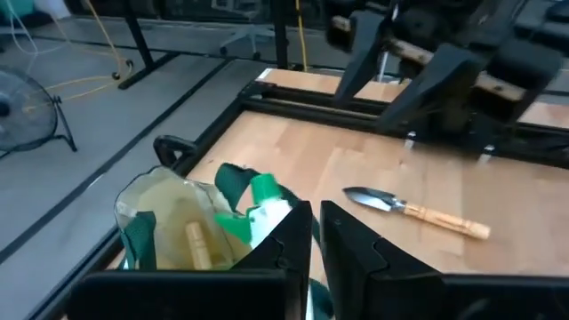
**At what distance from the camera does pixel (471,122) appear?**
The camera is separated from pixel (471,122) by 1.4 ft.

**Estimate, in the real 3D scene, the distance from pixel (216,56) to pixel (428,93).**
Pixel (428,93) lies at a distance from pixel (216,56) of about 9.5 ft.

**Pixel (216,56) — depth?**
The range from the camera to pixel (216,56) is 9.2 ft.

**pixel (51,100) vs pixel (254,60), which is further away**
Measured from the camera, the farther of pixel (51,100) and pixel (254,60) is pixel (254,60).

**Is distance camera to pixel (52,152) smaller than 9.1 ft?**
Yes

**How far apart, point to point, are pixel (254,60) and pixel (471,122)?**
A straight line from pixel (254,60) to pixel (471,122) would be 8.3 ft long.

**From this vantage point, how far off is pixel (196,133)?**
The camera sees pixel (196,133) at a depth of 6.4 ft.

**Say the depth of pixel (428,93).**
From the look of it, pixel (428,93) is 0.7 ft from the camera.

